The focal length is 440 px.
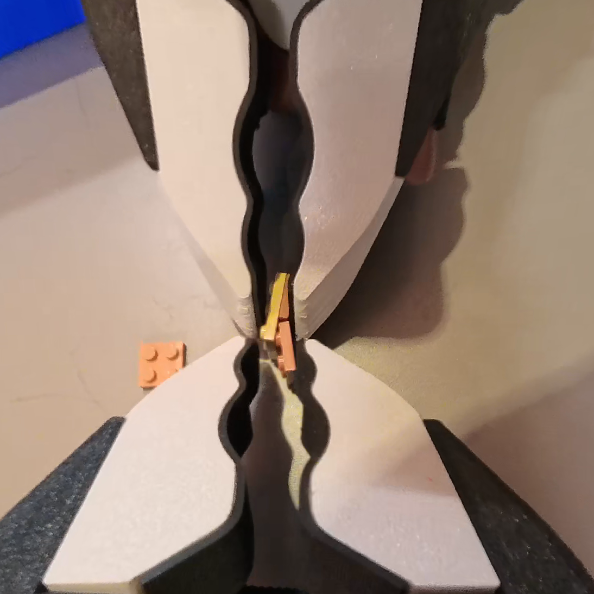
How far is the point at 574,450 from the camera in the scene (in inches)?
5.15

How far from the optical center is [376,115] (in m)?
0.116

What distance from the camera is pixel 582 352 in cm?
14.4

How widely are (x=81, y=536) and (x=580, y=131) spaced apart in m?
0.206

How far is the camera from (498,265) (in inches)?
6.34

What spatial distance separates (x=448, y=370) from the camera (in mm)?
146

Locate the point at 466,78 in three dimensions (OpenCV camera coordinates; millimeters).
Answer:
(66, -82, 198)

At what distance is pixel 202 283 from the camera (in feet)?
0.558

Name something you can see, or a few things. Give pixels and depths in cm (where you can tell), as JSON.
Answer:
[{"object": "loose orange two-by-two plate", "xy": [161, 364], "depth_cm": 15.4}, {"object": "tan plate", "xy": [278, 298], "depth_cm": 13.9}, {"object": "grey table", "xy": [38, 256], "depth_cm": 18.3}, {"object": "small orange plate", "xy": [287, 358]}]

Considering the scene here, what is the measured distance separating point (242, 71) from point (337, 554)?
0.108 m

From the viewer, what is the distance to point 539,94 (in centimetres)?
19.1

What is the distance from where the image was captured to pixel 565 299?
0.153m

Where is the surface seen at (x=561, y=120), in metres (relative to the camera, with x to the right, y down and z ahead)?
(0.098, -0.061, 0.185)
